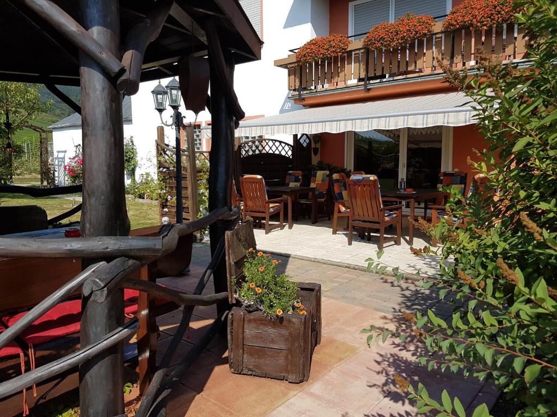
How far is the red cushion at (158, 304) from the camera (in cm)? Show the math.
Edges: (124, 303), (173, 303)
Physical span ≈ 34.6 cm
Span in pixels = 173 − 124 = 49 px
Focal length ≈ 430 px
Depth = focal length × physical span ÷ span in pixels = 430 × 34.6 ÷ 49 = 303.6 cm
